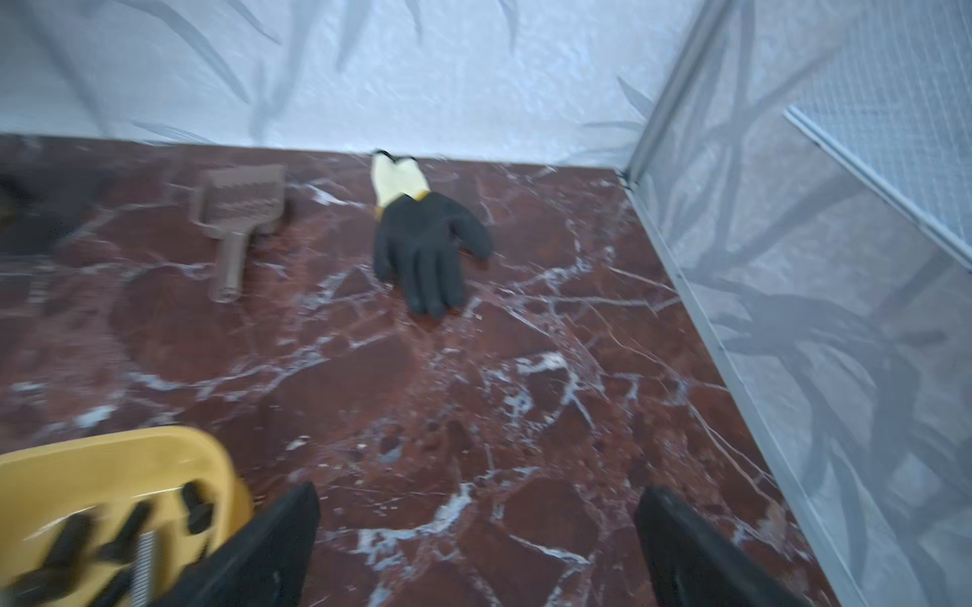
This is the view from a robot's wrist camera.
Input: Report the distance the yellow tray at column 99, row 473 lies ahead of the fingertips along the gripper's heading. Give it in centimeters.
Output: 8.8 centimeters
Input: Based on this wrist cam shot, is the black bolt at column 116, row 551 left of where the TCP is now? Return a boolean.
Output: true
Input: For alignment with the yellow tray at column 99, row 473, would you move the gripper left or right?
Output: left
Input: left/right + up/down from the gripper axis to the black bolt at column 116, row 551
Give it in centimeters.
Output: left by 22.5 centimeters / down by 13.6 centimeters
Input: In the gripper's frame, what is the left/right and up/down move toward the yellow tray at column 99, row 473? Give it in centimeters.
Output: left by 24.4 centimeters / down by 10.2 centimeters
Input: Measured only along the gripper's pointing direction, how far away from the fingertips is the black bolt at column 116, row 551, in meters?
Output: 0.062 meters
